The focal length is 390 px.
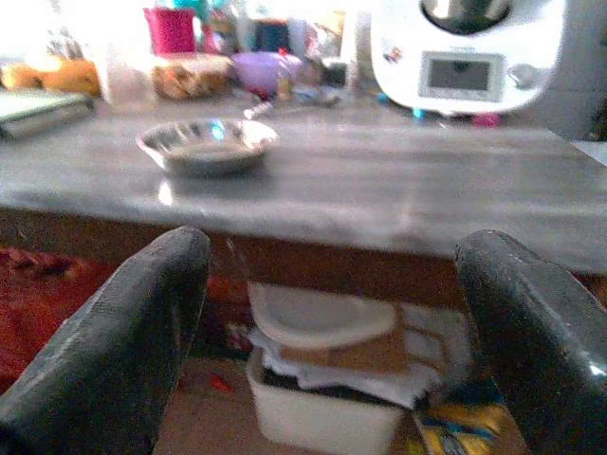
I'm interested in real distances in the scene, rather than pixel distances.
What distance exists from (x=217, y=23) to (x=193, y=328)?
925 millimetres

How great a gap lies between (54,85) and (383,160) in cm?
64.5

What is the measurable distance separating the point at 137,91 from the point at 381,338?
0.64m

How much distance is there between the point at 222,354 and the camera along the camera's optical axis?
108.4cm

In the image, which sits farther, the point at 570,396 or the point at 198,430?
the point at 198,430

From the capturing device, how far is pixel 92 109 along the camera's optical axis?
2.100 feet

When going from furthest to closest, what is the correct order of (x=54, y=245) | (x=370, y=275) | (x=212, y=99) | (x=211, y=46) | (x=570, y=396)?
(x=211, y=46), (x=212, y=99), (x=54, y=245), (x=370, y=275), (x=570, y=396)

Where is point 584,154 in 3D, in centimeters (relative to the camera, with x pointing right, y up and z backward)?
(33.1, 8.2, -45.3)

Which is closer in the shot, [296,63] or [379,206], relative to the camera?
[379,206]

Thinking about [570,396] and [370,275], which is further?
[370,275]

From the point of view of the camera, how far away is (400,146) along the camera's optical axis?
1.560 ft

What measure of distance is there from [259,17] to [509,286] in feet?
3.05

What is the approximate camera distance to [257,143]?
444 millimetres

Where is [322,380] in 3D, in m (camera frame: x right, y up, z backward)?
(0.035, -0.296, -0.724)

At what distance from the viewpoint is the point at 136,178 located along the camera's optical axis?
0.38 m

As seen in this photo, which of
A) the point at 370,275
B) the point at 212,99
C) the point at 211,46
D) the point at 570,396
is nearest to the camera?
the point at 570,396

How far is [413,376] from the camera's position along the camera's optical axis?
71.5 cm

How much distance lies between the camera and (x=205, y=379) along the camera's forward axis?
1.03 m

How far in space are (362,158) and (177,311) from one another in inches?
14.84

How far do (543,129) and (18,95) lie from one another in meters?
0.84

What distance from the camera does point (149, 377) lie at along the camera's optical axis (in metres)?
0.07

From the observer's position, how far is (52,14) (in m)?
0.94

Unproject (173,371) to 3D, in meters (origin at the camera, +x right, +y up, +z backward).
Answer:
(-0.026, -0.029, -0.076)
